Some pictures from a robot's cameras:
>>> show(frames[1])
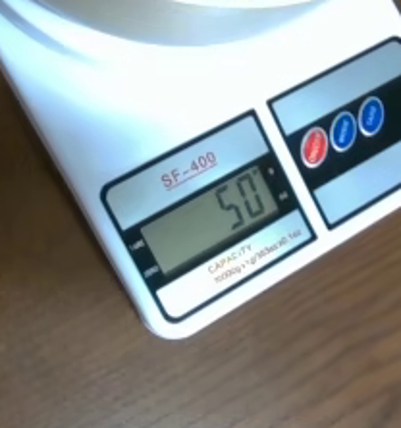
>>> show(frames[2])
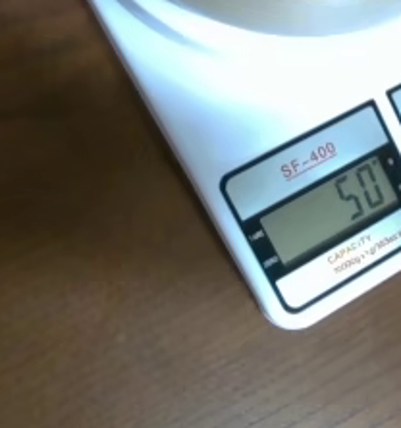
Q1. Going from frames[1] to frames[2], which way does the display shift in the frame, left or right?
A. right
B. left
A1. A. right

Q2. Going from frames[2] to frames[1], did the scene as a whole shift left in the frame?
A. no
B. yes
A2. B. yes

